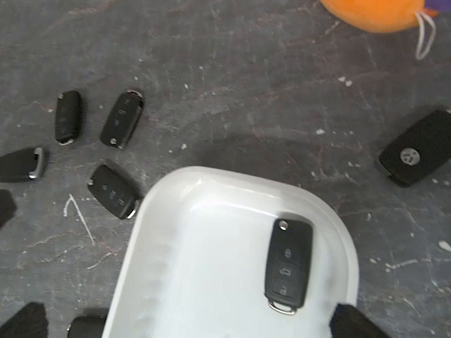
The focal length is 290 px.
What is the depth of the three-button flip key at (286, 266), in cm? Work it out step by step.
Actual size ≈ 3.3 cm
Opposite edges: (266, 264), (309, 269)
Size in pixels = √((309 − 266)² + (269 − 264)²) = 43 px
Distance = focal length × actual size / size in pixels = 290 × 3.3 / 43 = 22.3 cm
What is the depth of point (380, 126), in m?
0.26
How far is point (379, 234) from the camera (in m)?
0.24
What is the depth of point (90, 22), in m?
0.43
